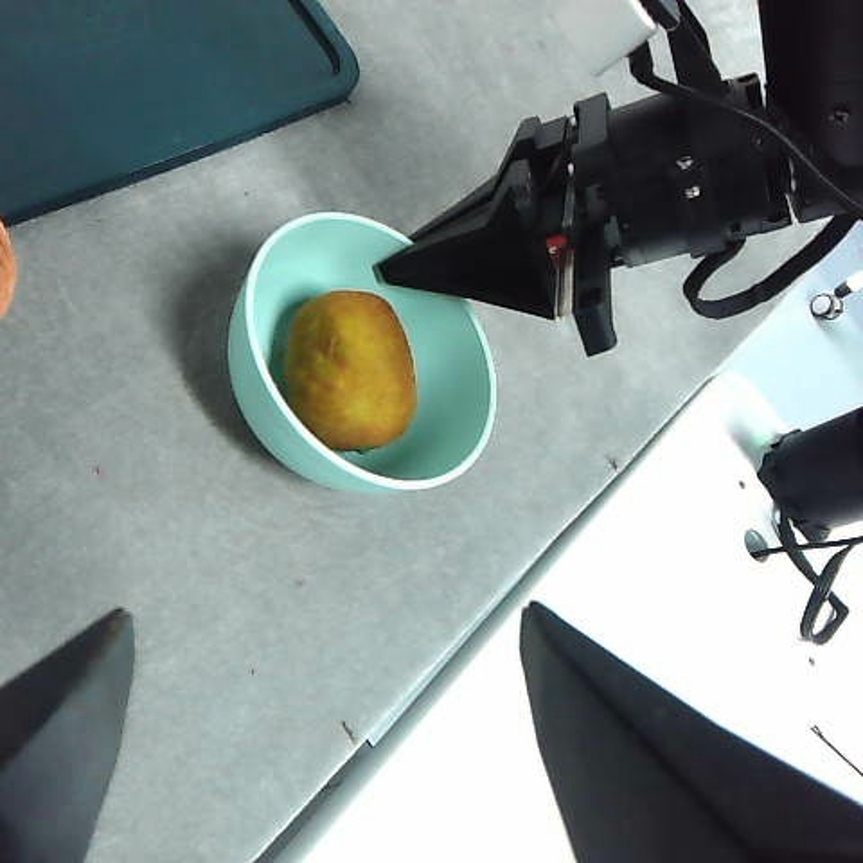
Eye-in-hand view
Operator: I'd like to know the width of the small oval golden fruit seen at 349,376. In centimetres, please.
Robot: 5.5 cm.
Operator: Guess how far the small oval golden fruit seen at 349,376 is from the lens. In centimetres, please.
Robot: 32.6 cm.
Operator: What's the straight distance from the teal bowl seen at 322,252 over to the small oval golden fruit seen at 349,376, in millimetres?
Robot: 63 mm.
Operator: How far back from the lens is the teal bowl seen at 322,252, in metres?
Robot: 0.354 m.
